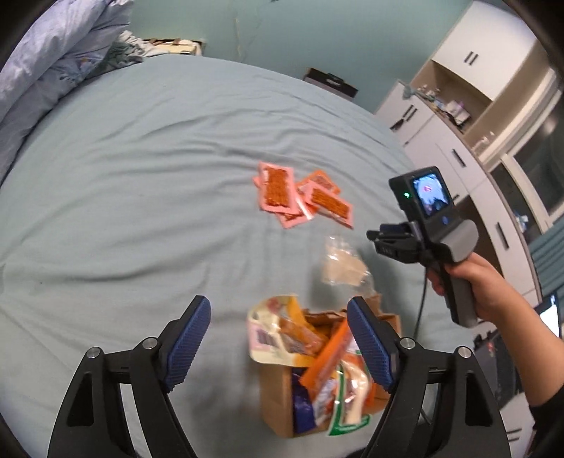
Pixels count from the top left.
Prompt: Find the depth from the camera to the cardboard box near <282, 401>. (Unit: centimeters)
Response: I'd estimate 15.7 cm.

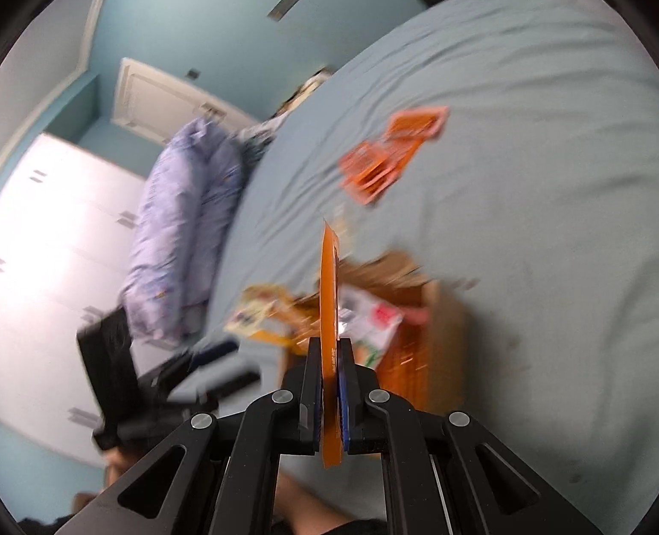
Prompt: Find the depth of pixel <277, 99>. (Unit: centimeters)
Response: I'd estimate 184.7 cm.

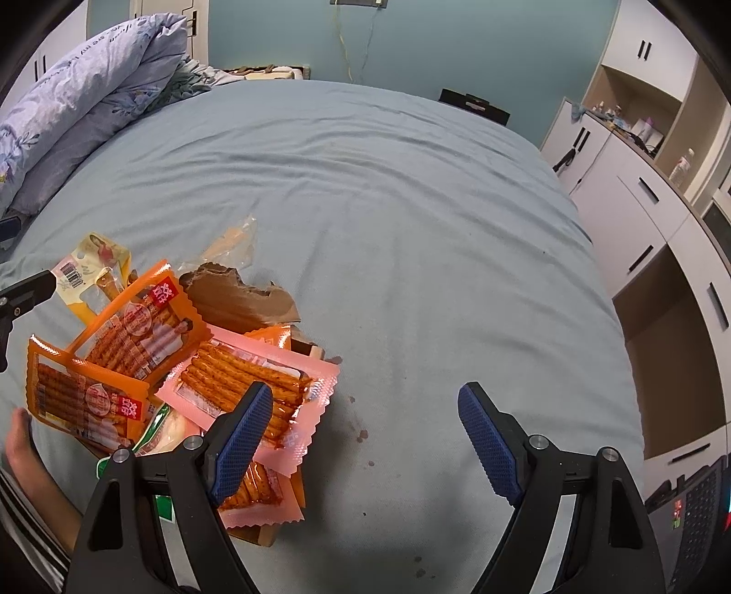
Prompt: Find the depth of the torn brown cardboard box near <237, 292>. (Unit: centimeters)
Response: I'd estimate 17.2 cm.

